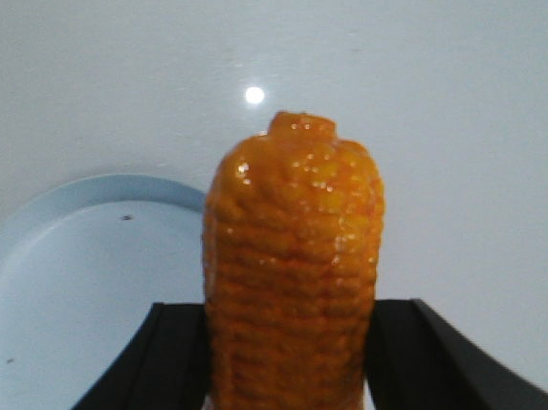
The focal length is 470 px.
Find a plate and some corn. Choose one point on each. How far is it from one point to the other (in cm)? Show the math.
Plate: at (74, 272), depth ~ 26.4 cm
Corn: at (295, 210), depth ~ 9.2 cm
Offset across the image ~ 12.3 cm
Depth offset = 26.4 - 9.2 = 17.2 cm
Distance = sqrt(offset across the image**2 + depth offset**2) = sqrt(12.3**2 + 17.2**2) = 21.1 cm
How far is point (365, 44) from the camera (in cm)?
31.0
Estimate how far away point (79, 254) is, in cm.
26.7
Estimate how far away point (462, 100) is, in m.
0.305
